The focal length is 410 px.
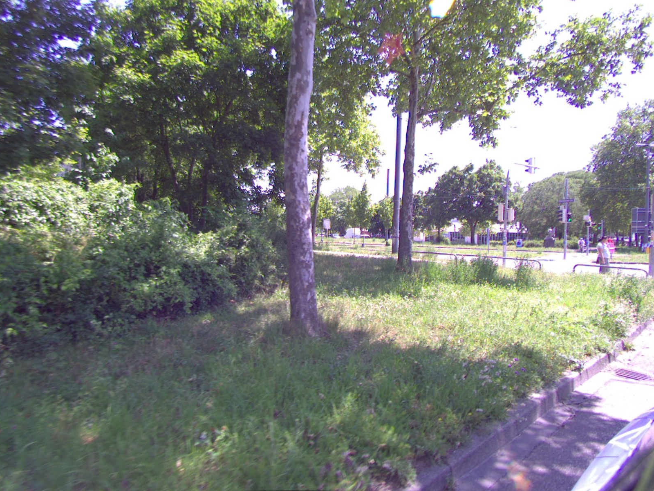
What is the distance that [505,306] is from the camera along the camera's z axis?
700cm

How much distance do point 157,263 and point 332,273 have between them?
20.4 ft

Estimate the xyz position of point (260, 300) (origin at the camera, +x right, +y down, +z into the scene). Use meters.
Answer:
(-1.29, 1.01, 7.71)

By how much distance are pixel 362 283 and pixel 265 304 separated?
3698 mm

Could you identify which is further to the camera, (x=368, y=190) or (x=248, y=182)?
(x=368, y=190)

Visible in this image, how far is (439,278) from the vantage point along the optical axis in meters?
9.87

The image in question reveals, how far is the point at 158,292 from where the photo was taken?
5539 mm

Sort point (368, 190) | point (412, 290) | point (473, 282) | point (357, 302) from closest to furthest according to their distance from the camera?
point (357, 302) < point (412, 290) < point (473, 282) < point (368, 190)

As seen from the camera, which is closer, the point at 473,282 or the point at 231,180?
the point at 473,282

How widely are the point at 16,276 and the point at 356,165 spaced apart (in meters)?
27.7

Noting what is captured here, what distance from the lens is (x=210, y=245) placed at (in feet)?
26.5

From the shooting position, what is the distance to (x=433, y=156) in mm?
13112

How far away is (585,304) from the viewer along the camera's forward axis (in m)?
7.50

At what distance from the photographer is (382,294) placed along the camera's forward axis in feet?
28.6

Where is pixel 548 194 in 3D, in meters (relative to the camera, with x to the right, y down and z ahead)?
(40.43, -8.96, 77.49)

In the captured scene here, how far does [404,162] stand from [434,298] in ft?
21.6

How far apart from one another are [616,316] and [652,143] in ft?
185

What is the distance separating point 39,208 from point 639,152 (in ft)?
210

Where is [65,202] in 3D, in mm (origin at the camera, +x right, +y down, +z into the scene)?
(-6019, -951, 8907)

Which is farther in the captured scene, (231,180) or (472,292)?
(231,180)

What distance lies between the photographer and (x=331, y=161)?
102ft

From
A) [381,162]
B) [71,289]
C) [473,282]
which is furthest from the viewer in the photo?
[381,162]

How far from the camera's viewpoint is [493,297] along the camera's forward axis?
8090 millimetres
